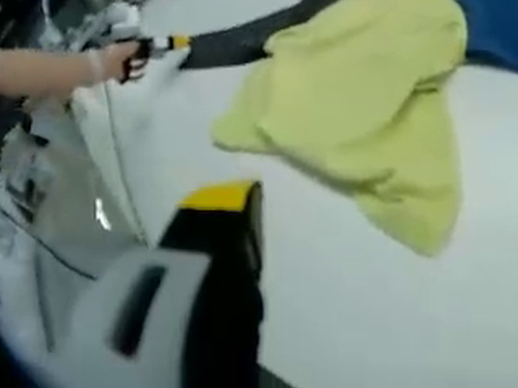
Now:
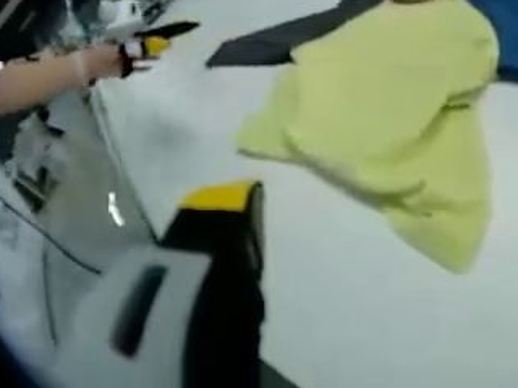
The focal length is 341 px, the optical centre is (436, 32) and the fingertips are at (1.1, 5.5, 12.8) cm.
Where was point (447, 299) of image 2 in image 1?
[422, 286]
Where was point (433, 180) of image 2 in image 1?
[403, 166]
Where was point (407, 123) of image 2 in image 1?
[377, 110]
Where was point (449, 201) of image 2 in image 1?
[419, 186]
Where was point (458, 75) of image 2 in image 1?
[427, 59]
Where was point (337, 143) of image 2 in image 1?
[309, 133]
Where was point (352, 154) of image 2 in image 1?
[323, 143]
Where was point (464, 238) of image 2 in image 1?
[435, 223]
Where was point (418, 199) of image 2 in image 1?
[389, 185]
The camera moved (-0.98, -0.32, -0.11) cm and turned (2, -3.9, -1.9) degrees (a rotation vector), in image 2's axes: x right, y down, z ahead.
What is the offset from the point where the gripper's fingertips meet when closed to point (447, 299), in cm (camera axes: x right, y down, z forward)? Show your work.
In image 1: (422, 286)
Lens distortion: too large to triangulate
Depth by eye ≈ 18.2 cm
Right of the camera ≈ 0.8 cm
Down from the camera ≈ 18.6 cm
From the fingertips = (right, down, depth) − fingertips = (0.8, 18.6, 18.2) − (1.1, 5.5, 12.8) = (-0.3, 13.1, 5.4) cm
Between the fingers? no
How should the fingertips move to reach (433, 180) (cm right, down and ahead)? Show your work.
In image 1: (403, 166)
Lens distortion: too large to triangulate
Depth by eye ≈ 25.6 cm
Right of the camera ≈ -0.3 cm
Down from the camera ≈ 11.9 cm
From the fingertips = (right, down, depth) − fingertips = (-0.3, 11.9, 25.6) − (1.1, 5.5, 12.8) = (-1.4, 6.4, 12.8) cm
Between the fingers? no
